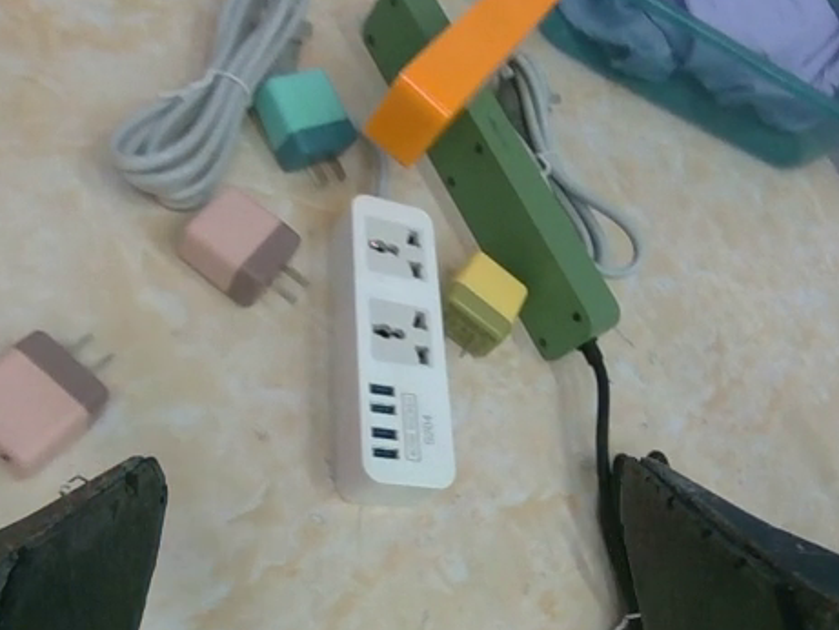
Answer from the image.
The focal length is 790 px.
object width the teal plug located at (310, 130)	4.6 cm
the yellow plug located at (486, 294) grip opening	4.2 cm
depth of the orange power strip located at (454, 66)	38.6 cm
